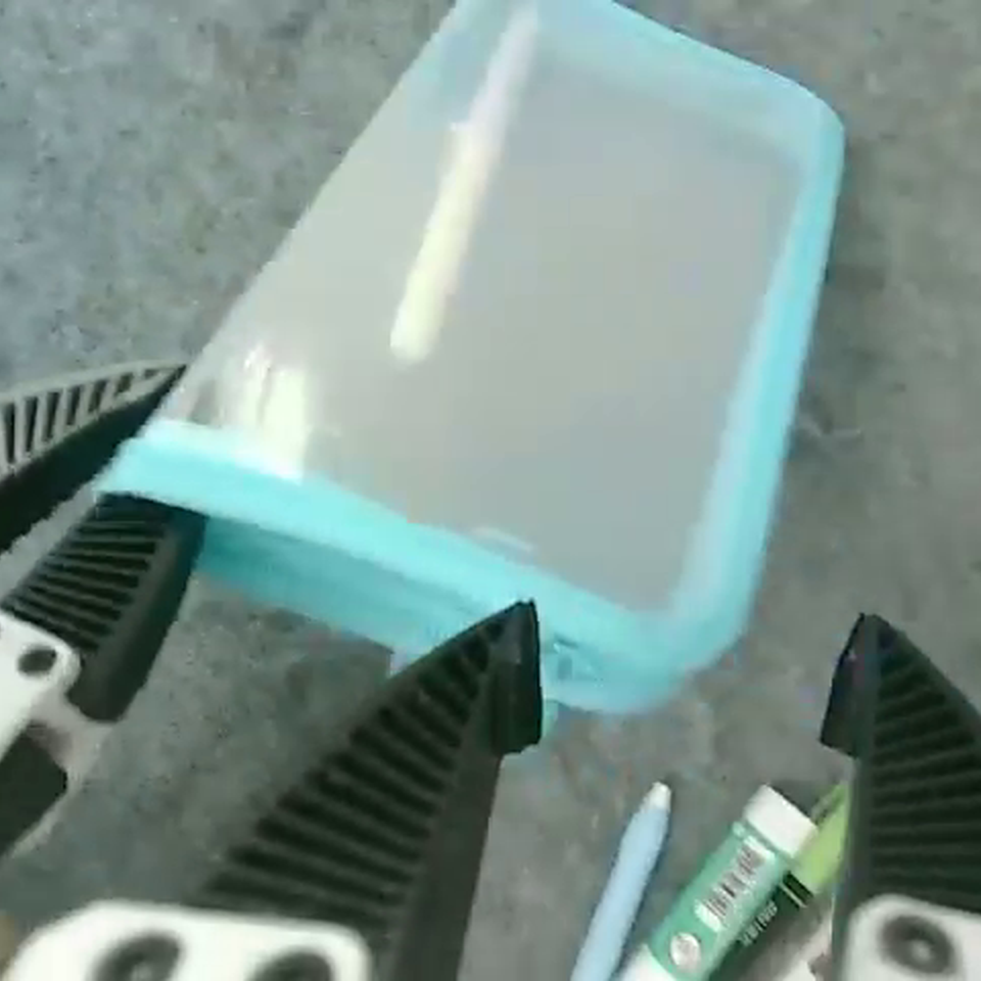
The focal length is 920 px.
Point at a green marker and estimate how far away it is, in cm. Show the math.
Location: (740, 873)
Edge pixels: (694, 882), (746, 921)
Apparent span = sqrt((746 - 694)^2 + (921 - 882)^2) = 65 px
Real span: about 1.8 cm
Distance from the camera = focal length * real span / apparent span = 920 * 1.8 / 65 = 25.5 cm
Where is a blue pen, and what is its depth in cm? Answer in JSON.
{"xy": [646, 832], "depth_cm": 27.5}
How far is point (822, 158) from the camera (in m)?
0.29
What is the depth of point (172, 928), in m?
0.07
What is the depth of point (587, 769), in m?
0.28
